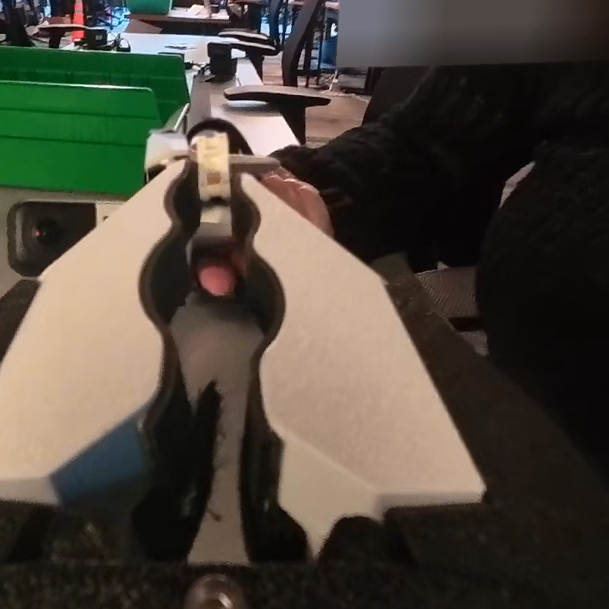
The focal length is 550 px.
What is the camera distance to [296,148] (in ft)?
1.310

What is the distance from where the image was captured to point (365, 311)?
9.4cm

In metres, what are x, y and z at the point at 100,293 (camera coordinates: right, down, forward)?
(-0.035, -0.002, 0.088)

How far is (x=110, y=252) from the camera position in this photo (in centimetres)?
9.7

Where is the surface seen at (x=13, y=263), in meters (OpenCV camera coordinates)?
(-0.165, -0.024, 0.284)

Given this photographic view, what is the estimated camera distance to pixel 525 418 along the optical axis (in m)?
0.081

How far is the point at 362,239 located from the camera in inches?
16.85

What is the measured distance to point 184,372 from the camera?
291 mm

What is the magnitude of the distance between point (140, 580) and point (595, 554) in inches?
1.89

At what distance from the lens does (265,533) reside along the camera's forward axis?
0.220 metres

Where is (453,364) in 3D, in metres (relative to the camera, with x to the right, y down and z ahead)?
(0.021, 0.008, 0.087)

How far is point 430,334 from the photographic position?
9.2 cm

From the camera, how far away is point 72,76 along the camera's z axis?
23.28 inches
